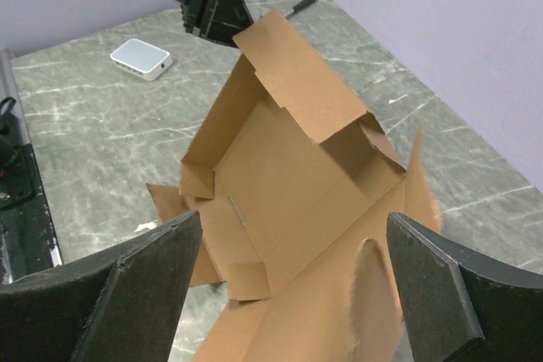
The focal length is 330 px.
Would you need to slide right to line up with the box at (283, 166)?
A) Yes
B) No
B

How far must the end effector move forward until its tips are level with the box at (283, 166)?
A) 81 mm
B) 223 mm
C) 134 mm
B

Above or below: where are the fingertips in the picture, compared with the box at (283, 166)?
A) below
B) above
A

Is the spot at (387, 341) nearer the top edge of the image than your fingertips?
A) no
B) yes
A

